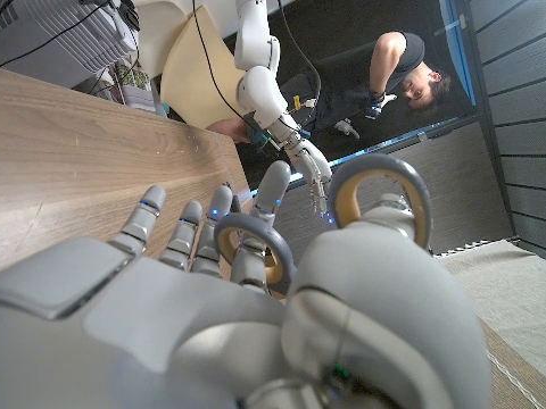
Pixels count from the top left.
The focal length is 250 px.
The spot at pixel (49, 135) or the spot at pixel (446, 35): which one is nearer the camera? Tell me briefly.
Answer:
Should be the spot at pixel (49, 135).
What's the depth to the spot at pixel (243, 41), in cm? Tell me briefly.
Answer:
About 50 cm from the camera.
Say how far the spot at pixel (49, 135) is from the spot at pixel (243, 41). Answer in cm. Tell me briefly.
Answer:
Best guess: 40 cm.
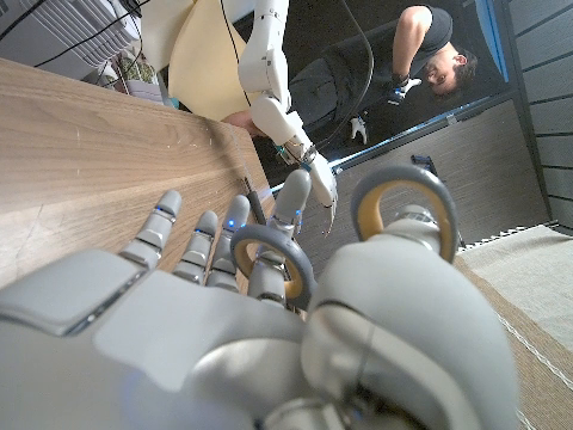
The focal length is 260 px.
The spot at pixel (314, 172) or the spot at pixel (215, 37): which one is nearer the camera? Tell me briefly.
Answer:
Should be the spot at pixel (314, 172).
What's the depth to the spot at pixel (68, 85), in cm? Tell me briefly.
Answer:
About 24 cm from the camera.
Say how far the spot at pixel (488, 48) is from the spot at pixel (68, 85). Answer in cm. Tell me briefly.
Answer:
Best guess: 237 cm.
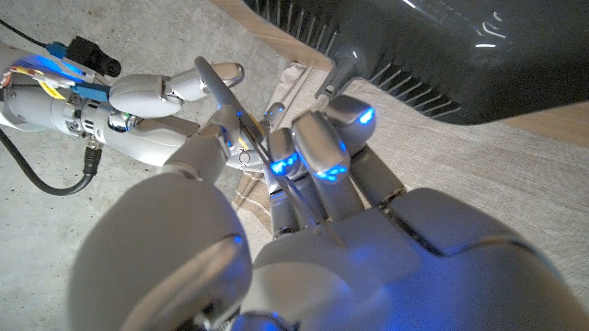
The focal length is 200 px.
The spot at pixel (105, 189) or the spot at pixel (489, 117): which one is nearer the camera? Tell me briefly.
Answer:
Should be the spot at pixel (489, 117).
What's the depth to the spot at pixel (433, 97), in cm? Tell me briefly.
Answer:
About 22 cm from the camera.
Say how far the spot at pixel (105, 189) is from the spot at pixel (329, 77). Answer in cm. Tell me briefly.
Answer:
Best guess: 84 cm.
